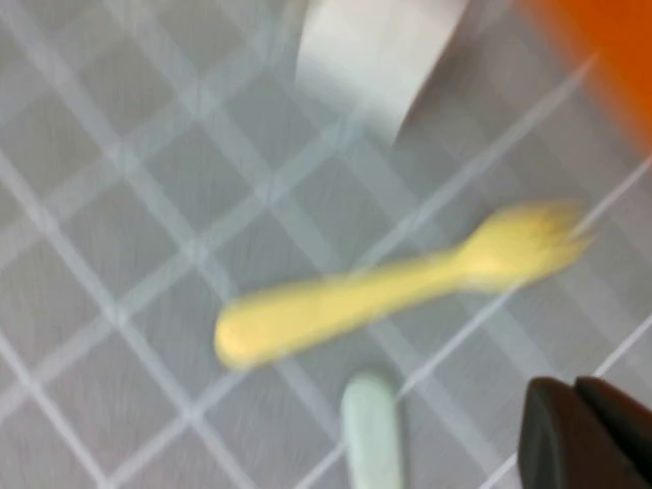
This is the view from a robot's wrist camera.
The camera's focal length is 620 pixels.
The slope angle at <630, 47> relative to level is 90°.
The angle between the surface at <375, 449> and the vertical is 41°.
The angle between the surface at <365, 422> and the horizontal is 3°.
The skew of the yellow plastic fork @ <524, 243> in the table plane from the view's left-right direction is 20°.
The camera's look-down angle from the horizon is 77°.
